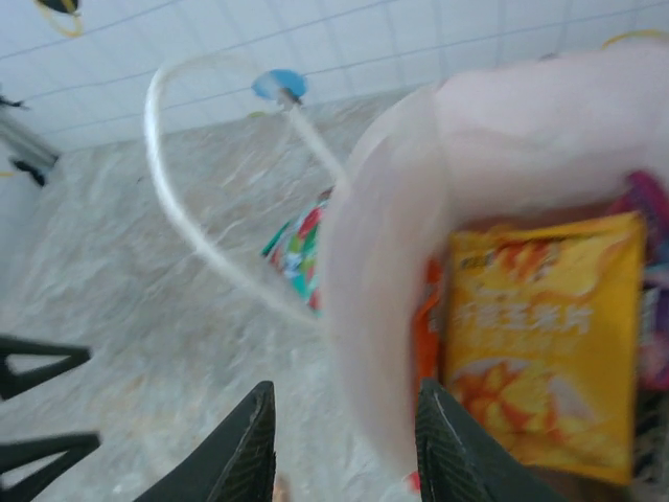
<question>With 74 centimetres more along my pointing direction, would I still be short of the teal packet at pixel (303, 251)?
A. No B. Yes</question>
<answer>A. No</answer>
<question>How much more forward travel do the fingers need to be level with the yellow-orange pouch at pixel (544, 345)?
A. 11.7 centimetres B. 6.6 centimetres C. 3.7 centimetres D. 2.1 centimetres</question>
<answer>A. 11.7 centimetres</answer>
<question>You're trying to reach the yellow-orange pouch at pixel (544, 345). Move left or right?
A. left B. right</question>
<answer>B. right</answer>
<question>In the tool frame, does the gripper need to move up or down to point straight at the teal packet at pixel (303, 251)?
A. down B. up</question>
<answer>A. down</answer>
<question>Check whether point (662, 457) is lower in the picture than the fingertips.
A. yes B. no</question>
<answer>A. yes</answer>
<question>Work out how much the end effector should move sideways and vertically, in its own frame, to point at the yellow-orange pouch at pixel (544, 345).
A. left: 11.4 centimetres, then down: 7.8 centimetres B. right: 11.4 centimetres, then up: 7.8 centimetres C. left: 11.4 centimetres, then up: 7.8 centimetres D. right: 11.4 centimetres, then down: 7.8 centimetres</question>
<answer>D. right: 11.4 centimetres, then down: 7.8 centimetres</answer>
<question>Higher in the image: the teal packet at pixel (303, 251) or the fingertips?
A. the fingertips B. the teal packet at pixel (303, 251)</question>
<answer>B. the teal packet at pixel (303, 251)</answer>
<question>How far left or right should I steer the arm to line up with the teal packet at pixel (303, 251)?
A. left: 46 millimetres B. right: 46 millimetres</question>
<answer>A. left: 46 millimetres</answer>
